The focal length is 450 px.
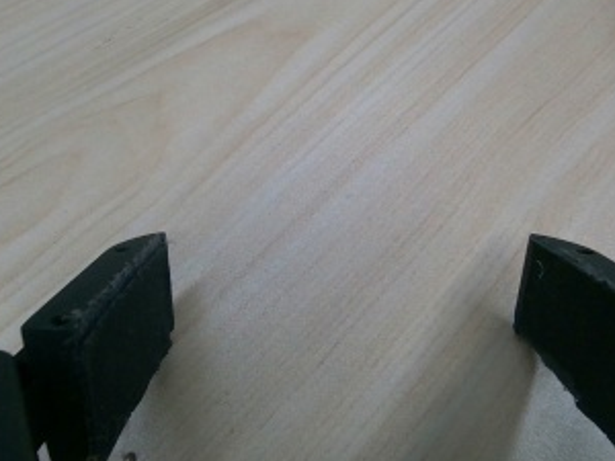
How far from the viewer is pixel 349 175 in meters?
0.123

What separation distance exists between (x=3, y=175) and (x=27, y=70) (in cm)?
4.1

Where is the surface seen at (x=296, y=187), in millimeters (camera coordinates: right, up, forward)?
(-3, 12, 121)

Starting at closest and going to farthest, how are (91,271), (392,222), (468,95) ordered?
(91,271) → (392,222) → (468,95)

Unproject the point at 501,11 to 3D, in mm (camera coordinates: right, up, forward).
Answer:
(69, 78, 158)

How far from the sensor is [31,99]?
0.136m

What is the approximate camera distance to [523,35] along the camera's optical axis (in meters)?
0.151

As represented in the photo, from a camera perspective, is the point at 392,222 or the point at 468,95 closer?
the point at 392,222

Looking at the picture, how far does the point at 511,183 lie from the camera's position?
0.123 meters

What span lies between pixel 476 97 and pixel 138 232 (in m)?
0.107

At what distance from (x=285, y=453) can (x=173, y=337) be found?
0.118ft

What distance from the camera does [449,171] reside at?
12.4cm

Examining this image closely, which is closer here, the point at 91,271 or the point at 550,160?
the point at 91,271

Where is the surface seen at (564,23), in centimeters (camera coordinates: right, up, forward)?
(9.0, 7.2, 15.5)

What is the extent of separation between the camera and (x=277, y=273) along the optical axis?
0.360 feet

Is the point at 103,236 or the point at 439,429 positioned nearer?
the point at 439,429

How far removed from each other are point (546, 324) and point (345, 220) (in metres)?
0.053

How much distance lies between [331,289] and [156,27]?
0.111 metres

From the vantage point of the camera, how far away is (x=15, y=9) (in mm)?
157

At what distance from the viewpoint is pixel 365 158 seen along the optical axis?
0.126 metres

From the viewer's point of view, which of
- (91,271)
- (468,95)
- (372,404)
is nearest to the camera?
(91,271)

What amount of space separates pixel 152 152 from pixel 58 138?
29 millimetres

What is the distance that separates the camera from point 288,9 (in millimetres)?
157
